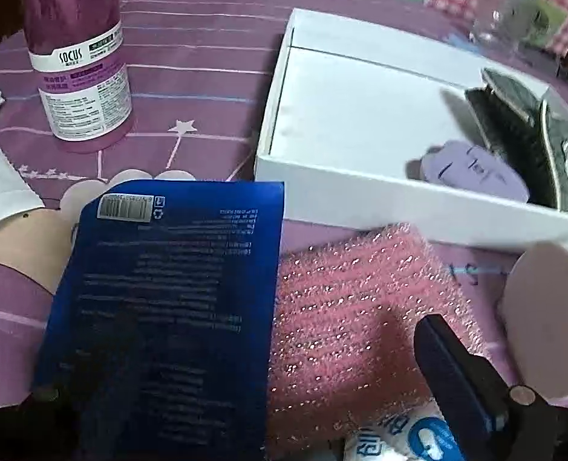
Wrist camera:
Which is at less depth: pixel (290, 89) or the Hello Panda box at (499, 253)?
The camera can't see the Hello Panda box from here.

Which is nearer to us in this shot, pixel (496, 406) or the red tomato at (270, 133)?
The camera can't see the red tomato from here.

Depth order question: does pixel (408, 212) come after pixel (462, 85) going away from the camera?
No.

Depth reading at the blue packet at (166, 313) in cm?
It's 13.2 cm away.

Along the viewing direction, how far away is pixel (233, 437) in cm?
10.7 cm.

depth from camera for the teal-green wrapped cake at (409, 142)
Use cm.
This image doesn't seem to have a teal-green wrapped cake in it.

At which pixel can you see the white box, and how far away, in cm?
(335, 180), 16.2 cm

